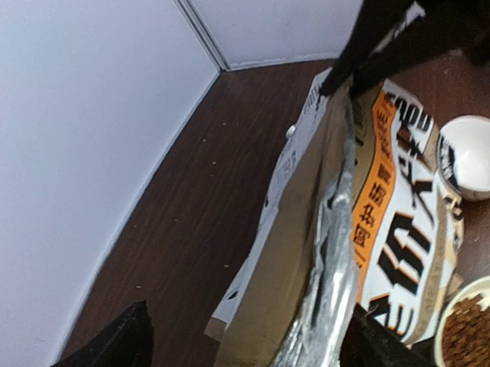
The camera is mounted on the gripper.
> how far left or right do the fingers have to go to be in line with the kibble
right 221 millimeters
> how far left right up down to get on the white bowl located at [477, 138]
right 324 millimeters; up 5 millimeters
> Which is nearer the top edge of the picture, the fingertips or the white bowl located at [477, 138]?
the white bowl located at [477, 138]
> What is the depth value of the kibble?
191 millimeters
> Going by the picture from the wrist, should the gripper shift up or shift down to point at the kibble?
down
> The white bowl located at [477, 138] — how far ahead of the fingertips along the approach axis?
237 millimeters
